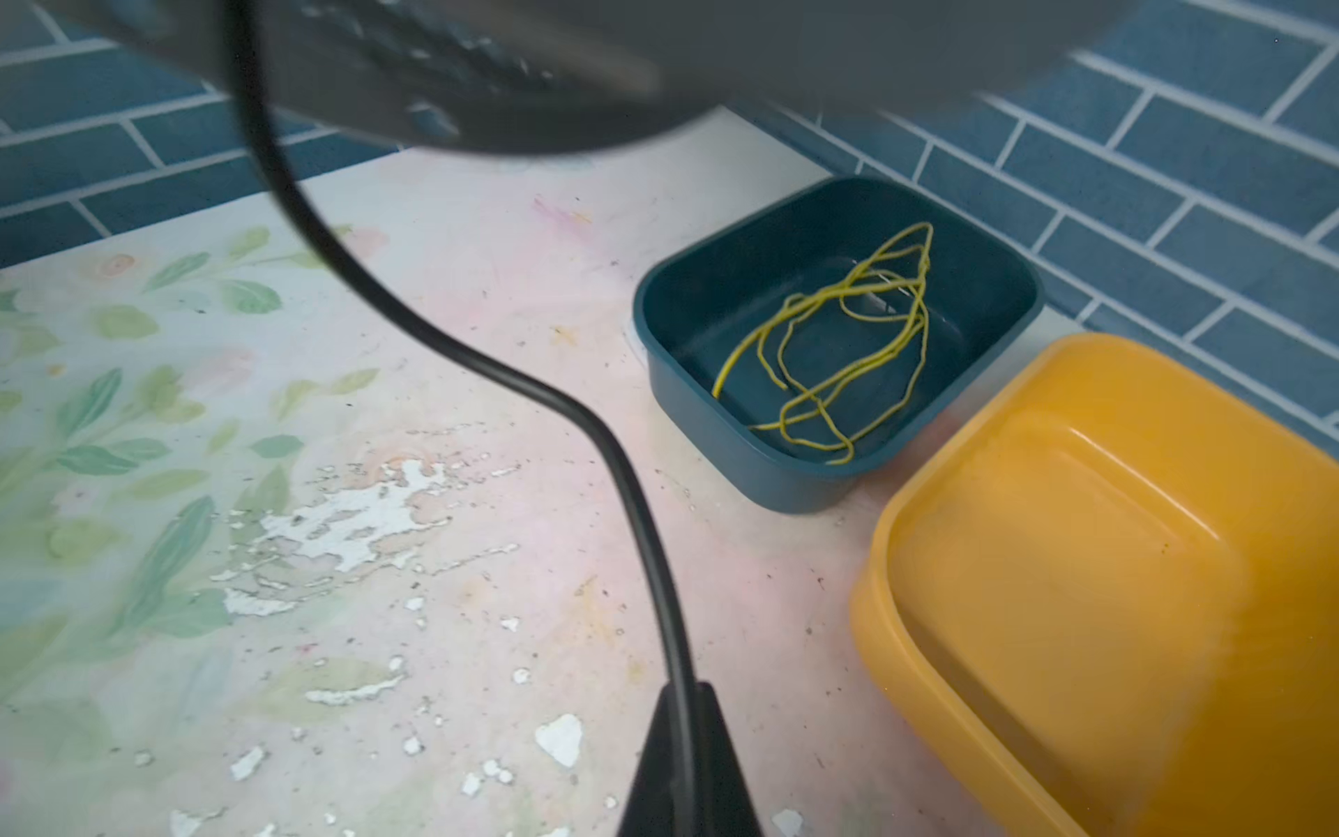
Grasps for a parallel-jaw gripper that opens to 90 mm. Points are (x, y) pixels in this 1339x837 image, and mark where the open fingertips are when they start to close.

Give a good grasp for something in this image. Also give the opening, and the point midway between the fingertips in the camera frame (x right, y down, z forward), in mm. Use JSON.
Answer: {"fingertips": [[766, 314], [809, 357]], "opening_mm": 47, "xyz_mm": [76, -68, 336]}

